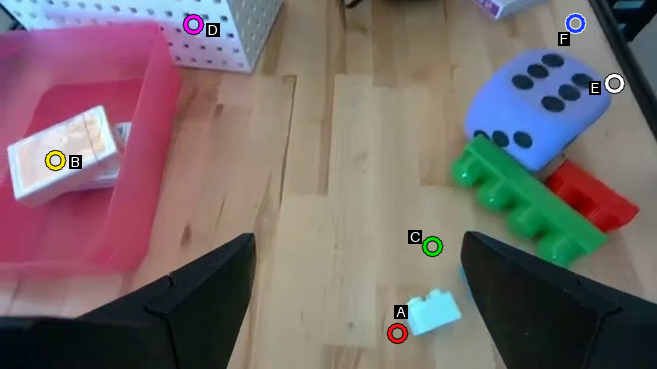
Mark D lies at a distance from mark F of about 17.6 inches.
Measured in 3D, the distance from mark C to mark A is 3.1 inches.
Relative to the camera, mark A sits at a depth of 10.1 inches.
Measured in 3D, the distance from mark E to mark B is 22.4 inches.
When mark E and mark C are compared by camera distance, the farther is mark E.
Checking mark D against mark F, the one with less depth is mark D.
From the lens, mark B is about 11.7 inches away.
